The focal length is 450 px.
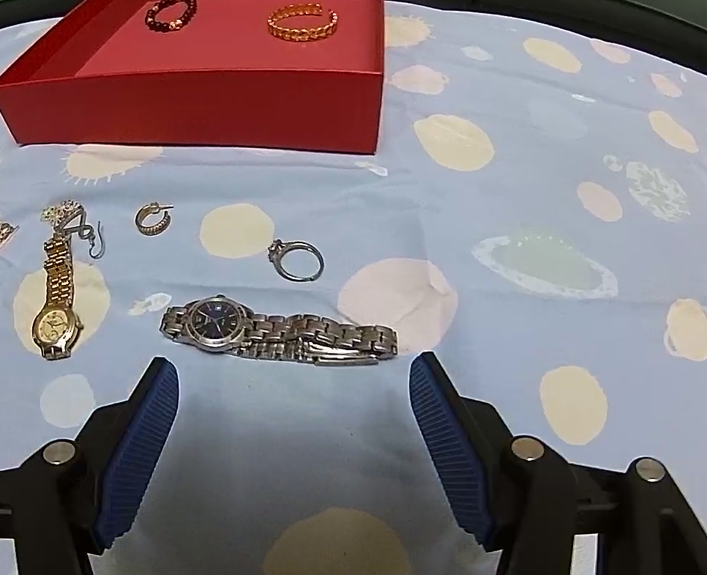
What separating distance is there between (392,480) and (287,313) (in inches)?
3.00

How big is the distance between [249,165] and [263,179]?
12 millimetres

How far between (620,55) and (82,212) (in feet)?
1.479

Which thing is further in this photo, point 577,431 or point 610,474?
point 577,431

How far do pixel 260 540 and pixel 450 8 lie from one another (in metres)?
0.977

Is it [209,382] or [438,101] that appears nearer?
[209,382]

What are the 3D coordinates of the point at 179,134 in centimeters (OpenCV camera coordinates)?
(-9.3, -8.2, 22.1)

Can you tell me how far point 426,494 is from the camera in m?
0.142

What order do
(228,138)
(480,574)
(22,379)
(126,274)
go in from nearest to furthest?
1. (480,574)
2. (22,379)
3. (126,274)
4. (228,138)

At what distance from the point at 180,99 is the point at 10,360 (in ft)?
0.500

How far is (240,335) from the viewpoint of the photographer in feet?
0.552

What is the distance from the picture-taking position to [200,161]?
22.0 cm

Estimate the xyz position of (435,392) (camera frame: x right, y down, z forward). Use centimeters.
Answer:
(2.0, 2.5, 10.5)

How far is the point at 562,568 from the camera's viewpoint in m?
0.053

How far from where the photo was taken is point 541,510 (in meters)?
0.066

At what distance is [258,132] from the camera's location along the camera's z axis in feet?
0.718

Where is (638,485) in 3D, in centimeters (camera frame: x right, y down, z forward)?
(5.6, 3.9, 6.8)

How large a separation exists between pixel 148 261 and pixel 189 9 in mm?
278

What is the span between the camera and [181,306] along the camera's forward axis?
0.175 m

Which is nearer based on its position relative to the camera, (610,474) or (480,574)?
(610,474)

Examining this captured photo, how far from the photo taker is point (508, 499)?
0.073m

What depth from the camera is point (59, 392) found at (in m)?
0.150

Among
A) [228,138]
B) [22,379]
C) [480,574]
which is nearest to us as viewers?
[480,574]
